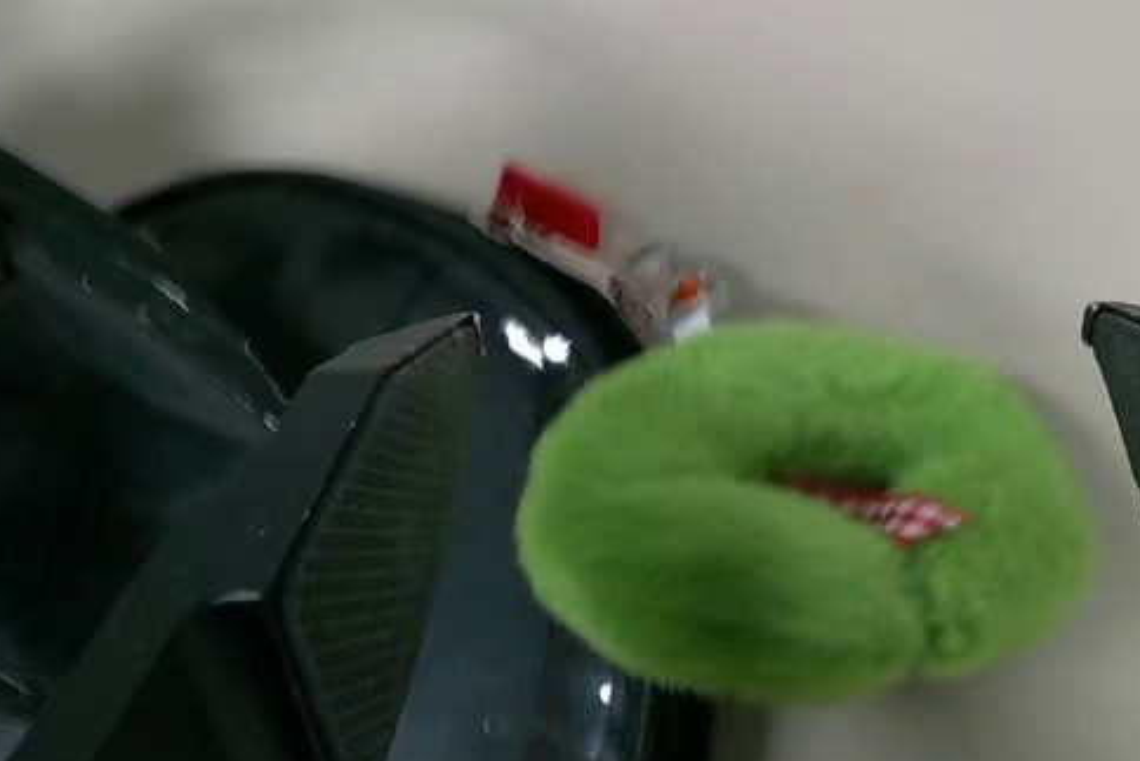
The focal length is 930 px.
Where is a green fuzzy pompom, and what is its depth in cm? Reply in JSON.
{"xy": [710, 578], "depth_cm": 12.0}
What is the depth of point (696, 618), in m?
0.118
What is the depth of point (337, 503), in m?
0.066
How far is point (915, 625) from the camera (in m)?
0.121
